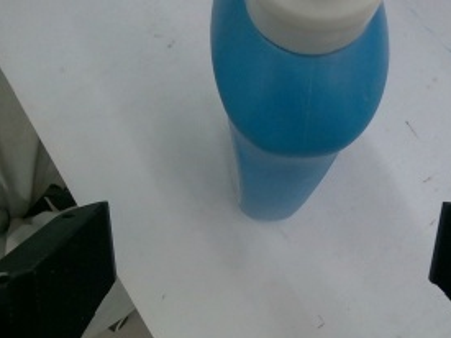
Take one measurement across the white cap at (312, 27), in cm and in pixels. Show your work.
True size ≈ 2.5 cm
Endpoints: (256, 27), (364, 27)
Size in the image = 364 - 256 = 108 px
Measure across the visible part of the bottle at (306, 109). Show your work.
True size ≈ 4.3 cm
Endpoints: (225, 109), (374, 109)
Size in the image = 374 - 225 = 149 px
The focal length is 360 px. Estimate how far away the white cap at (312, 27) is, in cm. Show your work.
Distance from the camera = focal length * true size / size in the image = 360 * 2.5 / 108 = 8.3 cm
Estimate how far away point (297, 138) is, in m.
0.101
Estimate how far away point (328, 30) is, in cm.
7.8
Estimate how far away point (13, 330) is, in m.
0.061
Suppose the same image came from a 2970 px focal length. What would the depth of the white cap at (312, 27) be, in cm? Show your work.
Distance from the camera = focal length * true size / size in the image = 2970 * 2.5 / 108 = 68.8 cm
